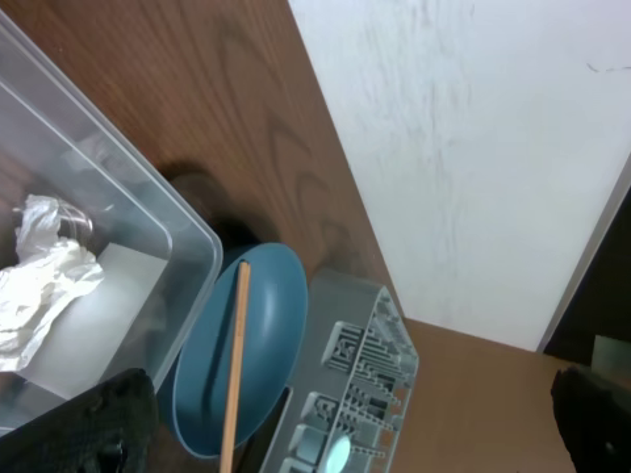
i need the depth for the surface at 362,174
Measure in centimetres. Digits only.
66.2

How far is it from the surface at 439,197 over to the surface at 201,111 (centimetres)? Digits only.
40.0

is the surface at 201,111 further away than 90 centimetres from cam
No

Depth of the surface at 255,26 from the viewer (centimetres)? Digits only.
40.1

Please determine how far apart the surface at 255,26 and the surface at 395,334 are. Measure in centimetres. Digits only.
55.1

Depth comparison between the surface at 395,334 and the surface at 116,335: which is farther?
surface at 395,334

